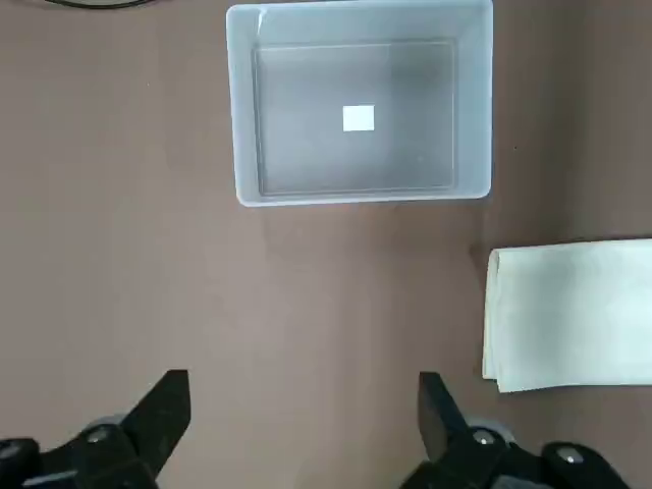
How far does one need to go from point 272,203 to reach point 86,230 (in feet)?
1.047

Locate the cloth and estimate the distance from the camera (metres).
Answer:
(571, 311), 0.605 metres

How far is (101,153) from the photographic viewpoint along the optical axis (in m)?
0.590

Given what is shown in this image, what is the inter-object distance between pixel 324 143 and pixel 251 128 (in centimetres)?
10.9

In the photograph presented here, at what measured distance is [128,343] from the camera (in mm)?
628

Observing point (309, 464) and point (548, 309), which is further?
point (309, 464)

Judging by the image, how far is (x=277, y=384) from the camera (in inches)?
25.06

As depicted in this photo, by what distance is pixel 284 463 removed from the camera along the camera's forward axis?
0.654 m

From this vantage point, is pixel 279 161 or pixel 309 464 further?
pixel 309 464

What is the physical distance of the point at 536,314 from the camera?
0.607m

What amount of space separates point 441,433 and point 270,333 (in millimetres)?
539

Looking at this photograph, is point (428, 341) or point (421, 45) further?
point (428, 341)

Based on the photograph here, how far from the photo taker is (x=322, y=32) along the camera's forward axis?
54.3 centimetres

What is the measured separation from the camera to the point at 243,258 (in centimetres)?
61.1

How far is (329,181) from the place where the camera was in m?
0.598

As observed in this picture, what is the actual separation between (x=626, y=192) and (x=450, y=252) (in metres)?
0.280

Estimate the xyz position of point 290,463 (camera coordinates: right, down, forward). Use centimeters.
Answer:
(-6.1, 35.4, 65.4)

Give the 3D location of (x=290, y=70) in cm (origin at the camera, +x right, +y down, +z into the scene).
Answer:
(-5.4, -26.3, 57.6)

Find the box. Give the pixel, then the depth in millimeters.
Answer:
(246, 113), 538 millimeters
